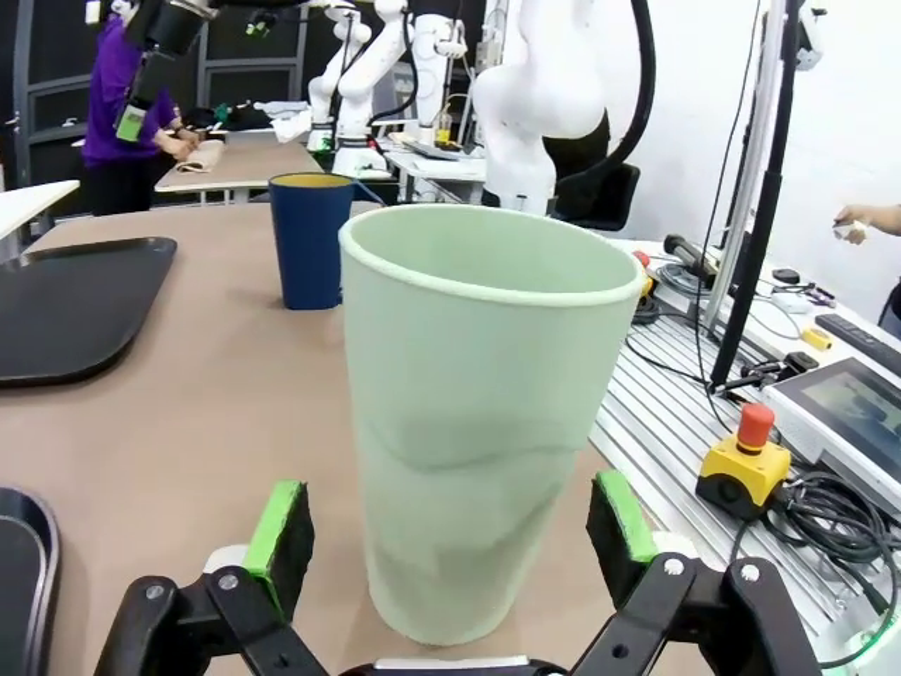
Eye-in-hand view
1. Camera's view: is leftward or rightward the way to push the tumbler so it ends up touching the mug?
1) leftward 2) rightward
1) leftward
2. If you moved straight from the lens to each object at the same pace, which trip, to the tumbler or the mug, would be slower?
1) the mug 2) the tumbler
1) the mug
3. After rotating the image 360 degrees, is the mug on the left or right of the tumbler?
1) left 2) right
1) left
4. Of the statements the mug is nearer or the tumbler is nearer, regarding closeness to the lens, which one is an error?
1) the tumbler is nearer 2) the mug is nearer
2) the mug is nearer
